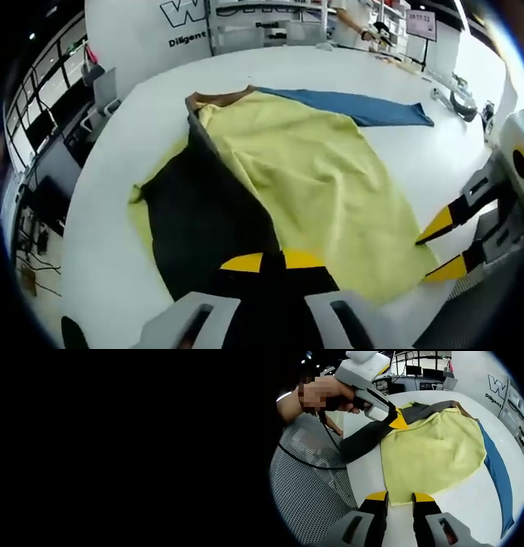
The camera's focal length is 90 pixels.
Prompt: What's the camera depth reading for the dark sleeve at (365,438)?
A. 26.2 centimetres
B. 18.7 centimetres
Response: B.

Prompt: What's the camera depth reading for point (464,406)?
A. 135.8 centimetres
B. 33.9 centimetres
C. 272.0 centimetres
D. 67.8 centimetres
Response: B.

Prompt: What's the camera depth reading for point (380,427)?
A. 11.6 centimetres
B. 19.8 centimetres
Response: B.

